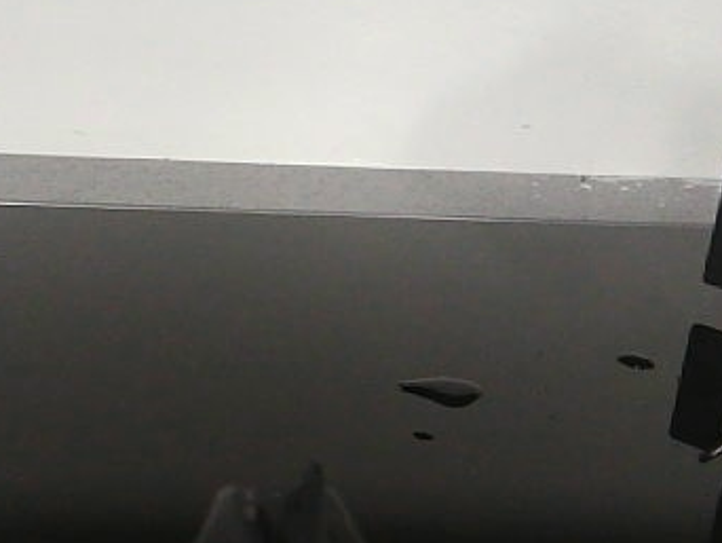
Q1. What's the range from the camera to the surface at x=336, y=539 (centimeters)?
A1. Looks like 9.9 centimeters.

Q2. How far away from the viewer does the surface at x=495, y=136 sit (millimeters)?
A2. I'd say 572 millimeters.

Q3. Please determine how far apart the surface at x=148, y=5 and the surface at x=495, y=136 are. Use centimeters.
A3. Around 19.7 centimeters, point to point.

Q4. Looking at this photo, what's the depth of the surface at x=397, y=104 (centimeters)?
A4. The camera is 55.7 centimeters from the surface at x=397, y=104.

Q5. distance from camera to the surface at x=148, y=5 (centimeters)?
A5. Somewhere near 51.8 centimeters.

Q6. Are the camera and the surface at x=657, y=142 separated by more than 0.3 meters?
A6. yes

